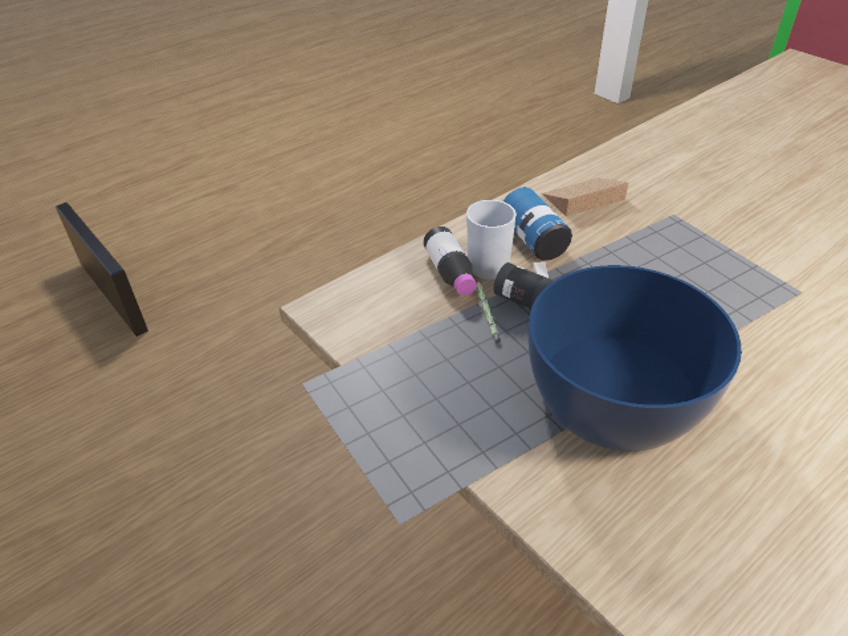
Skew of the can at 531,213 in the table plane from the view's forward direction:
21 degrees
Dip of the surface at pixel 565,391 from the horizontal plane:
87 degrees
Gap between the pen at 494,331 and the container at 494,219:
1.2 centimeters
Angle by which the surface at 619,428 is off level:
80 degrees
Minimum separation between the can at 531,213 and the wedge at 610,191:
4.9 centimeters
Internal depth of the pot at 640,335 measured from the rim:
10.2 centimeters
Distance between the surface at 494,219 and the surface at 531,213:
6.2 centimeters
